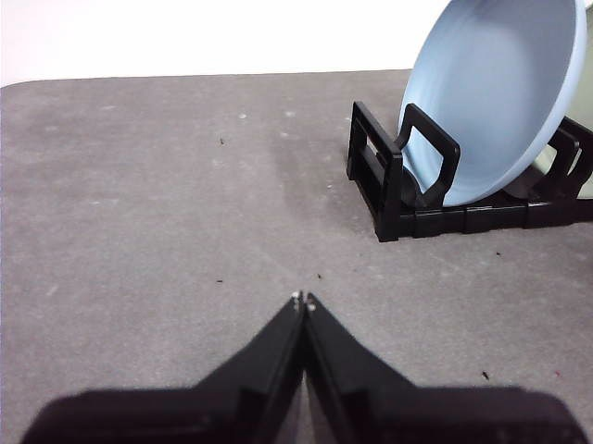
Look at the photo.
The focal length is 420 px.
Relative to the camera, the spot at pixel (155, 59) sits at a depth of 674 millimetres.
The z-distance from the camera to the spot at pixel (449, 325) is 270 millimetres.
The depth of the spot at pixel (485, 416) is 52 millimetres.
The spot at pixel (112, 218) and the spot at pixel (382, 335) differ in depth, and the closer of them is the spot at pixel (382, 335).
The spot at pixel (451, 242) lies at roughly 341 millimetres from the camera.
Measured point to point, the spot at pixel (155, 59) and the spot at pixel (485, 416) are 731 millimetres apart.
